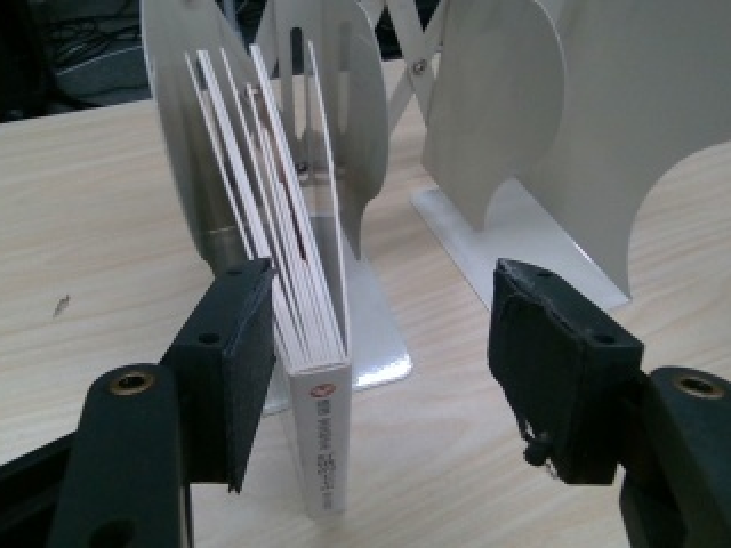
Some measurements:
distant one of the book at column 323, row 446, the surface at column 366, row 332:
The surface at column 366, row 332.
camera range to the surface at column 71, row 284:
29.2 cm.
depth reading for the surface at column 26, row 434:
23.0 cm.
camera-to-surface at column 85, row 62 distance:
143.1 cm.
camera range to the surface at column 700, row 135:
24.3 cm.
measured distance the surface at column 71, row 284 to the book at column 323, row 446:
21.9 cm.
